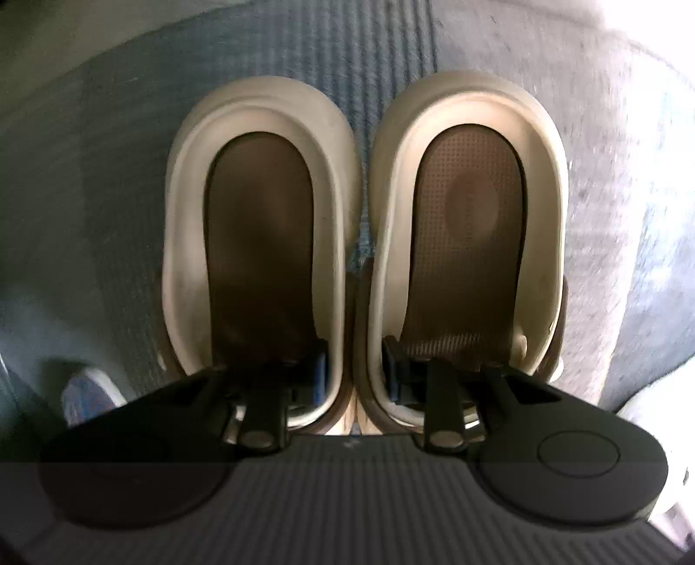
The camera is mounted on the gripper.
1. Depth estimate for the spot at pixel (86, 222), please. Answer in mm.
240
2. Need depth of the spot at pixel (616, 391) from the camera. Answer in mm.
280
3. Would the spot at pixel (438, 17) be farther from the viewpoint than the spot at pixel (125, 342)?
No.
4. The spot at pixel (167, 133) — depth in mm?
219
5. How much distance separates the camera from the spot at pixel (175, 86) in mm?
208
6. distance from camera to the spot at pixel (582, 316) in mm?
252
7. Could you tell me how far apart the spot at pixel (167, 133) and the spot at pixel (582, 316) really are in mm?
408
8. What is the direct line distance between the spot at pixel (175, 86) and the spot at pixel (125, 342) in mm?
257
